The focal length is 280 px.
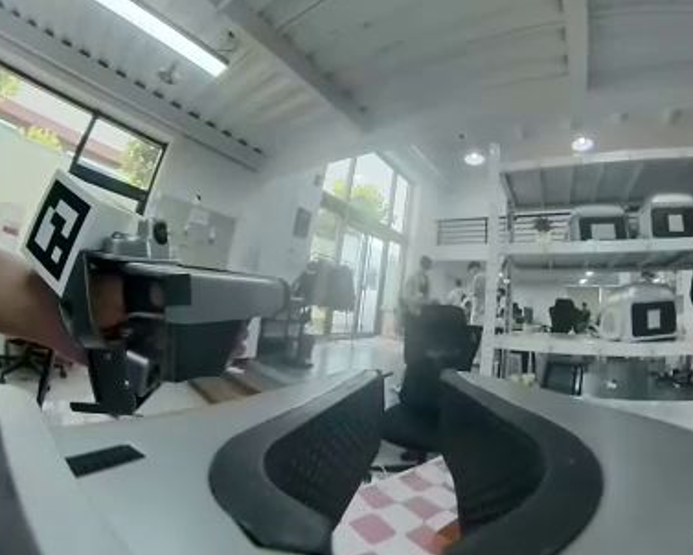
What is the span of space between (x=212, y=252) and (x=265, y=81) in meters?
1.795

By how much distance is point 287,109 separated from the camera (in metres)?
2.479

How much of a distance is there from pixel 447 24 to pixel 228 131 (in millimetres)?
2733

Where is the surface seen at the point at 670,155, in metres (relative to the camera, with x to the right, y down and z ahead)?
(1.345, -0.479, 0.597)

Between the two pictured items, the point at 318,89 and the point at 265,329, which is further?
the point at 265,329

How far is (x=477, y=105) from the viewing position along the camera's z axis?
5.712 ft

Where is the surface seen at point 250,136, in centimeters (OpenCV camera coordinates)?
(-121.9, -163.3, 313.7)

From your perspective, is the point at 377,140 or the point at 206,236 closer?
the point at 377,140

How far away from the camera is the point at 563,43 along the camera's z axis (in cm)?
103.2

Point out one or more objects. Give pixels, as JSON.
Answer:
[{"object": "checkered cloth", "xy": [385, 554]}]

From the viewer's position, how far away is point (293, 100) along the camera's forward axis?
2323 millimetres

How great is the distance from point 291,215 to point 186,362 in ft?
13.239

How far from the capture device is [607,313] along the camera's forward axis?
0.878m

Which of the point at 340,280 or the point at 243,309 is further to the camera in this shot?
the point at 340,280

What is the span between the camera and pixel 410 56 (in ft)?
5.159

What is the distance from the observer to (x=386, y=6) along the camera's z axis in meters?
1.219

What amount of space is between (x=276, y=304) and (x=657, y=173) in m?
1.661

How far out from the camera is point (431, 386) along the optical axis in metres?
1.751
